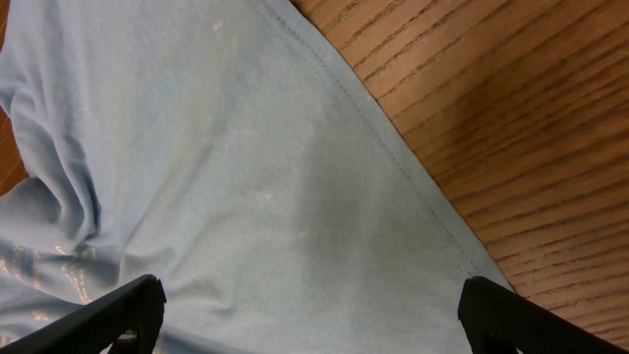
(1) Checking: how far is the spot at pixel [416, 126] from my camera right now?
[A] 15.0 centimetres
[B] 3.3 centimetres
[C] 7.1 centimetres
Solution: A
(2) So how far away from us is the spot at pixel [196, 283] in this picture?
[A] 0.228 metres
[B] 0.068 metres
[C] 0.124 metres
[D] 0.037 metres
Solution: A
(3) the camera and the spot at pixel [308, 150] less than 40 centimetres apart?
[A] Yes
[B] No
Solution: A
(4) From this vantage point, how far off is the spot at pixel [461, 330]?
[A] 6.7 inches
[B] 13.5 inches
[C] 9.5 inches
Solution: A
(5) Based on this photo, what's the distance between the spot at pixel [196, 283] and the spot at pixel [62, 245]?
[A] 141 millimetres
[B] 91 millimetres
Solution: A
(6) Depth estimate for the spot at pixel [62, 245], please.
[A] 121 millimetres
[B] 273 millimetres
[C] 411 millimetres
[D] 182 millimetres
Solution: B
